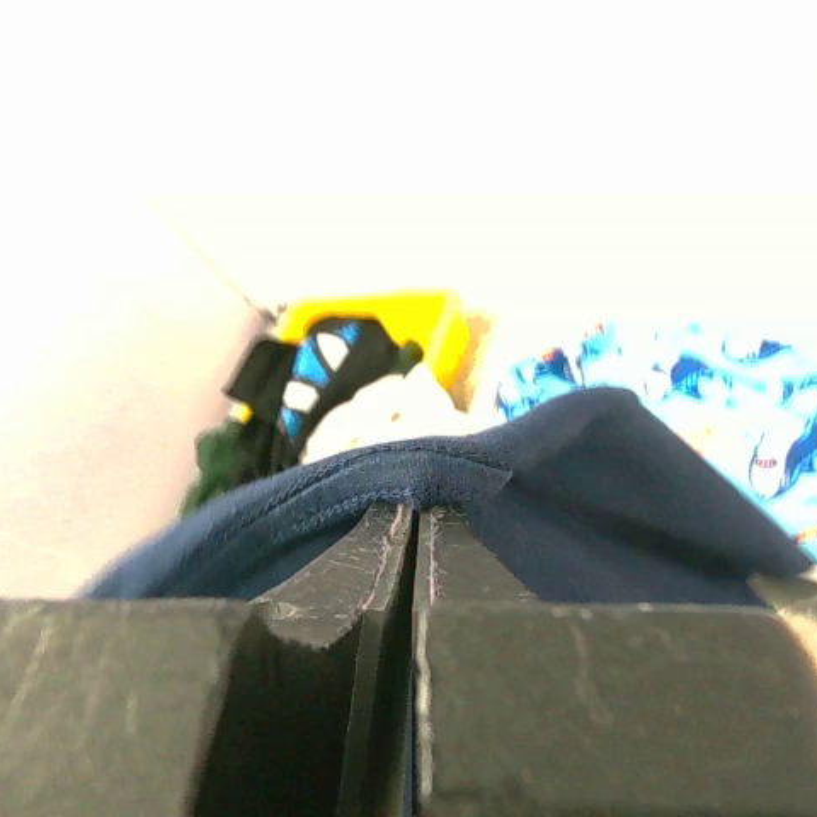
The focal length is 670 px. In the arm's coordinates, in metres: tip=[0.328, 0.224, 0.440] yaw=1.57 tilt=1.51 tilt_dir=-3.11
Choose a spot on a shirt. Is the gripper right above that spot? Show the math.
Shirt: pixel (569, 494)
Spot straight below the gripper: (702, 738)
Offset right in the image ≈ 0.023 m (measured in the arm's xy plane; from this camera angle, the point appears left of the landing spot)
Offset up in the image ≈ 0.009 m
Image right, in the arm's axes = (cos(yaw), sin(yaw)) = (cos(1.57), sin(1.57)) = (0.001, 1.000)
Image up, in the arm's axes = (-sin(yaw), cos(yaw)) = (-1.000, 0.001)
Move = offset right · image right + offset up · image up = 0.023 · (0.001, 1.000) + 0.009 · (-1.000, 0.001) = (-0.009, 0.023) m
Target = tip + move = (0.328, 0.224) + (-0.009, 0.023) = (0.319, 0.247) m
Distance to move = √((-0.009)² + 0.023²) = 0.025 m
Lined up (within 0.02 m)? 0.025 ≥ 0.02, so no
